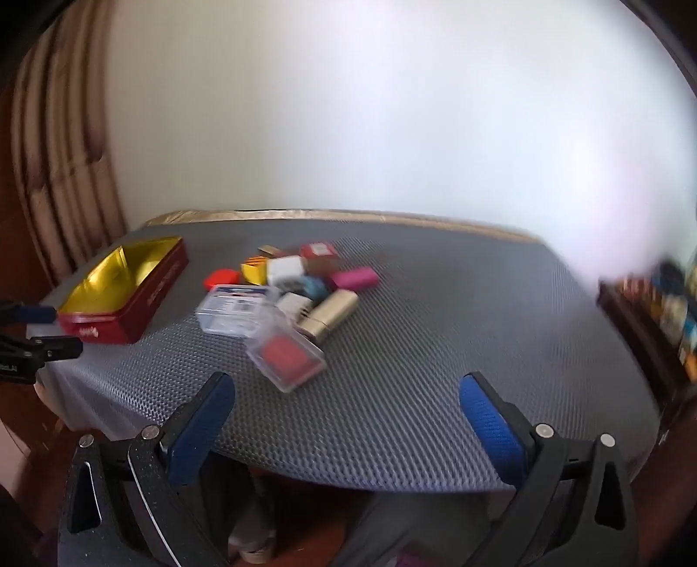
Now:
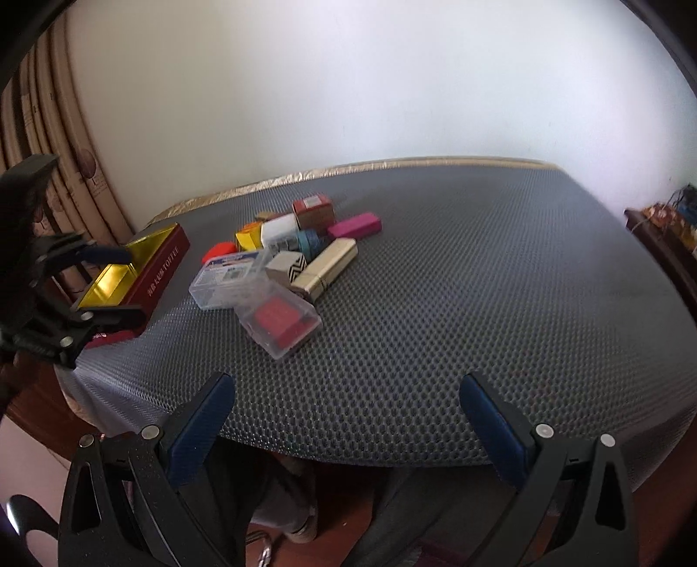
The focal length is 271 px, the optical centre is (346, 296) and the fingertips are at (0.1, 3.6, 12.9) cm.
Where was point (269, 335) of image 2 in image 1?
[276, 369]
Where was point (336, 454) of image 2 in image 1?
[335, 478]
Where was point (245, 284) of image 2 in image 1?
[252, 317]
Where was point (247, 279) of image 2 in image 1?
[255, 313]
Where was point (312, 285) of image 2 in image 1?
[317, 330]
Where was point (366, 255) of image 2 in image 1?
[365, 309]
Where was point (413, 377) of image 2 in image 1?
[408, 419]
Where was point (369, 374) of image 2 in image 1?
[370, 414]
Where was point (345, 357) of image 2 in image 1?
[347, 398]
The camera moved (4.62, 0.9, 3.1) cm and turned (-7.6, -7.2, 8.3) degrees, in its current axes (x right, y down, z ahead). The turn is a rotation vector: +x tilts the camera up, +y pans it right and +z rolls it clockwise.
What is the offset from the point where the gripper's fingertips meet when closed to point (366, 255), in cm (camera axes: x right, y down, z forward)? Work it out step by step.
Same point in image 1: (365, 309)
Lens distortion: small
Corrected for the turn = (365, 309) rotated by (7.6, 7.2, -8.3) degrees = (399, 268)
Shift in x = 399 - 366 = 33 px
Pixels from centre = 399 - 346 = 53 px
Depth = (focal length * move right - pixels from centre * move ahead) / shift = (271 * 4.62 - 53 * 3.1) / 33 = (1252.02 - 164.3) / 33 = 1087.72 / 33 = 33.0 cm
Right of the camera = (x - centre x) * depth / focal length = (366 - 346) * 33.0 / 271 = 2.4 cm
Down from the camera = (y - centre y) * depth / focal length = (255 - 296) * 33.0 / 271 = -5.0 cm
From the fingertips = (right, down, depth) - fingertips = (2.4, -5.0, 33.0) - (0.1, 3.6, 12.9) = (2.3, -8.6, 20.1) cm
Would the fingertips close on that exact spot? no
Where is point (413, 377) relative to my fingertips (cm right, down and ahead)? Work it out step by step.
Same point in image 1: (408, 419)
Lens distortion: too large to triangulate
Estimated depth ≈ 20.3 cm
Right of the camera ≈ 5.3 cm
Down from the camera ≈ 6.4 cm
From the fingertips = (right, down, depth) - fingertips = (5.3, 6.4, 20.3) - (0.1, 3.6, 12.9) = (5.2, 2.8, 7.4) cm
Would the fingertips close on that exact spot? no
